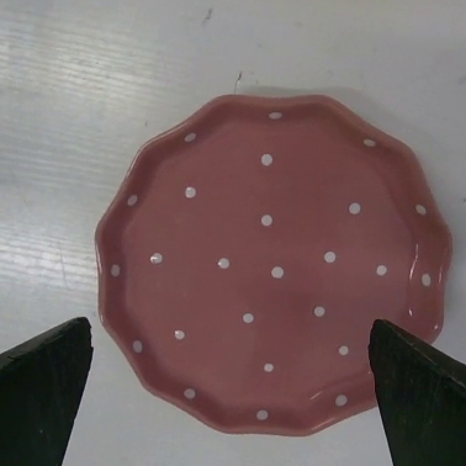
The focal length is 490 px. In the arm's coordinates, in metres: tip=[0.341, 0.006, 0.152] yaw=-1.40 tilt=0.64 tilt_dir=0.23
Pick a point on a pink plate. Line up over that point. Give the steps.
Pink plate: at (273, 226)
Going straight down, the gripper lands at: (248, 247)
Offset right in the picture ≈ 0.014 m
Offset up in the picture ≈ 0.013 m
Picture right, in the arm's axes = (cos(yaw), sin(yaw)) = (cos(-1.40), sin(-1.40)) = (0.170, -0.985)
Picture up, in the arm's axes = (-sin(yaw), cos(yaw)) = (0.985, 0.170)
Move = offset right × picture right + offset up × picture up = 0.014 × (0.170, -0.985) + 0.013 × (0.985, 0.170) = (0.015, -0.012) m
Goal = tip + move = (0.341, 0.006) + (0.015, -0.012) = (0.356, -0.006) m
Length of the move = √(0.015² + (-0.012)²) = 0.019 m
Lined up before moving (within 0.02 m)? 0.019 < 0.02, so yes
